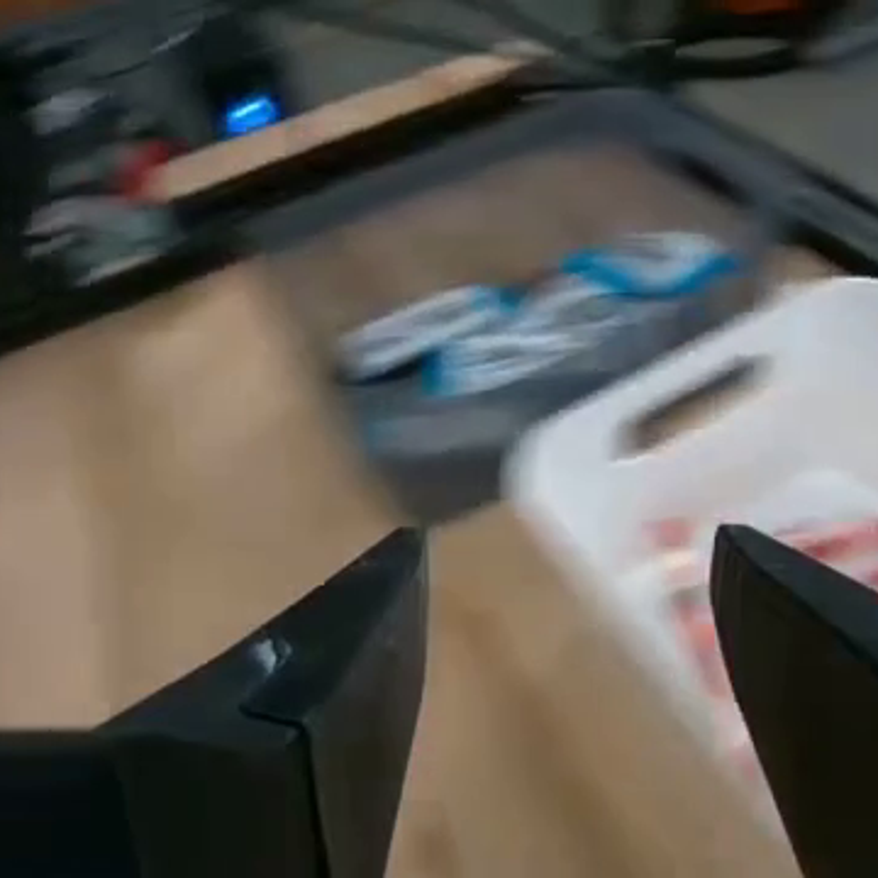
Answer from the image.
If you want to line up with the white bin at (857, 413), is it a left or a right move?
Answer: right
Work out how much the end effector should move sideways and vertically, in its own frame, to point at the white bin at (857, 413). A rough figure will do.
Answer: right by 0.11 m / down by 0.03 m
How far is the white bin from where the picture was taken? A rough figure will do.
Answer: about 0.27 m
